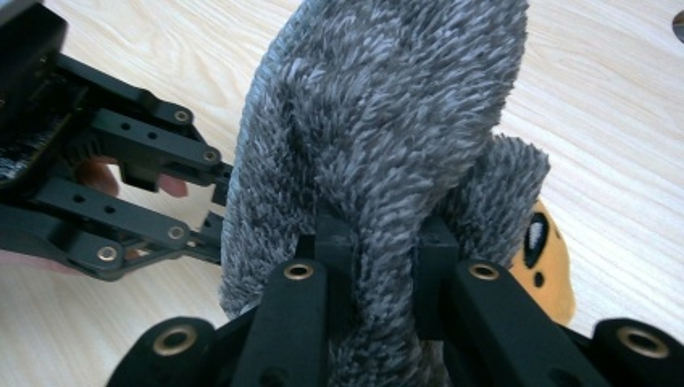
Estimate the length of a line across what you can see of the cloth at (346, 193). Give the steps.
True size ≈ 8.1 cm
Opposite edges: (229, 193), (538, 193)
Size in pixels = 538 - 229 = 309 px
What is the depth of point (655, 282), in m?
0.197
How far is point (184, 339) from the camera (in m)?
0.059
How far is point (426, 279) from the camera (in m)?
0.076
